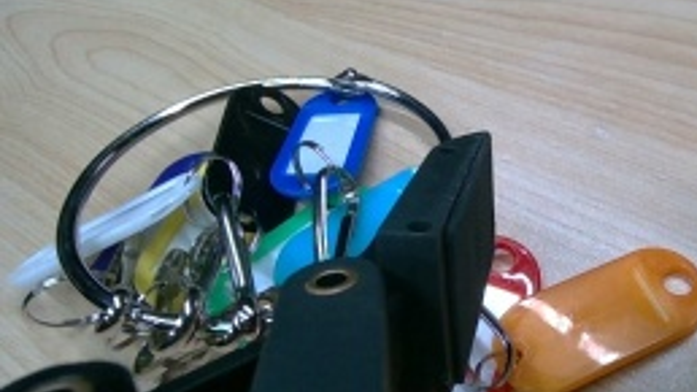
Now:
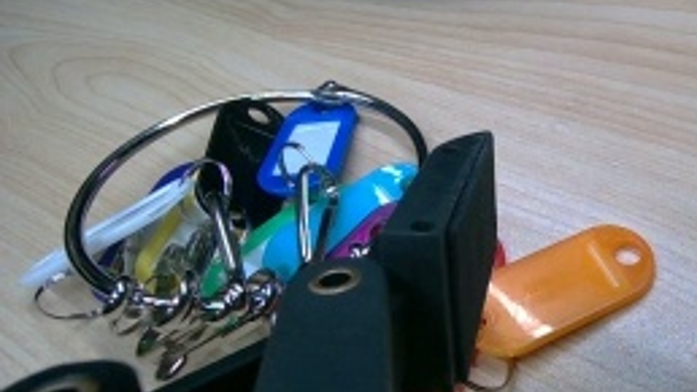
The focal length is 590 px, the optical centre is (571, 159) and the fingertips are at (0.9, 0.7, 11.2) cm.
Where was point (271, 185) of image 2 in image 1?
[284, 185]
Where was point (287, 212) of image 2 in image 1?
[302, 216]
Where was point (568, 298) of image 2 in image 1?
[612, 332]
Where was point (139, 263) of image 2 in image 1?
[139, 267]
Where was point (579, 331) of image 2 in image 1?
[625, 369]
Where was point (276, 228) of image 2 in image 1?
[290, 234]
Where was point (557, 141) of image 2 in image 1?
[597, 148]
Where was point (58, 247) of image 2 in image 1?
[51, 244]
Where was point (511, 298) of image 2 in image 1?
[550, 329]
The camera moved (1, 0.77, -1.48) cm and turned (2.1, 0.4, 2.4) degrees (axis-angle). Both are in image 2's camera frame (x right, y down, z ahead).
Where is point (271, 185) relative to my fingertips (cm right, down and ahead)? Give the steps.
Match in image 1: (284, 185)
Lens distortion: small
Corrected for the turn = (284, 185) rotated by (-2.1, -0.4, -2.4) degrees = (280, 219)
Disparity in y = 219 - 185 = 34 px
Pixels from centre = 219 - 159 = 60 px
Depth = (focal length · move down - pixels from centre · move ahead) / disparity = (590 · 0.77 - 60 · (-1.48)) / 34 = (454.3 - (-88.8)) / 34 = 543.1 / 34 = 16.0 cm
Right of the camera = (x - centre x) · depth / focal length = (271 - 571) · 16.0 / 590 = -8.1 cm
Down from the camera = (y - centre y) · depth / focal length = (185 - 159) · 16.0 / 590 = 0.7 cm
From the fingertips = (right, down, depth) - fingertips = (-8.1, 0.7, 16.0) - (0.9, 0.7, 11.2) = (-9.0, 0.0, 4.8) cm
Between the fingers? no
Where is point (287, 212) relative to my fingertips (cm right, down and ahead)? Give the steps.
Match in image 1: (302, 216)
Lens distortion: small
Corrected for the turn = (302, 216) rotated by (-2.1, -0.4, -2.4) degrees = (299, 250)
Disparity in y = 250 - 212 = 38 px
Pixels from centre = 250 - 159 = 91 px
Depth = (focal length · move down - pixels from centre · move ahead) / disparity = (590 · 0.77 - 91 · (-1.48)) / 38 = (454.3 - (-134.68)) / 38 = 588.98 / 38 = 15.5 cm
Right of the camera = (x - centre x) · depth / focal length = (287 - 571) · 15.5 / 590 = -7.5 cm
Down from the camera = (y - centre y) · depth / focal length = (212 - 159) · 15.5 / 590 = 1.4 cm
From the fingertips = (right, down, depth) - fingertips = (-7.5, 1.4, 15.5) - (0.9, 0.7, 11.2) = (-8.4, 0.7, 4.3) cm
Between the fingers? no
